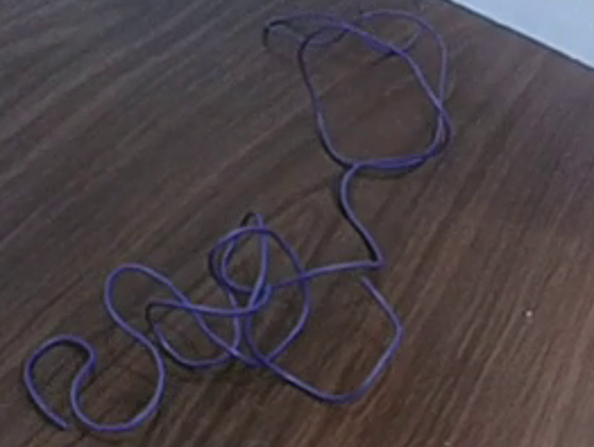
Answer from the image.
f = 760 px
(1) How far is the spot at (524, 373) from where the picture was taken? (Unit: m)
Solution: It's roughly 0.298 metres from the lens.
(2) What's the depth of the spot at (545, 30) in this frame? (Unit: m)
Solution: The depth is 0.570 metres.
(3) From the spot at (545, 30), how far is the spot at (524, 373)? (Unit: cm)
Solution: About 36.2 centimetres, straight-line.
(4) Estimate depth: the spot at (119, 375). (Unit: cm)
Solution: 26.7 centimetres, roughly.
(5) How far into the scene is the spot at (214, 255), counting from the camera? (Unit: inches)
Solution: Maybe 12.5 inches.
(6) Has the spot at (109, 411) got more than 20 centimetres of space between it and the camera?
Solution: yes
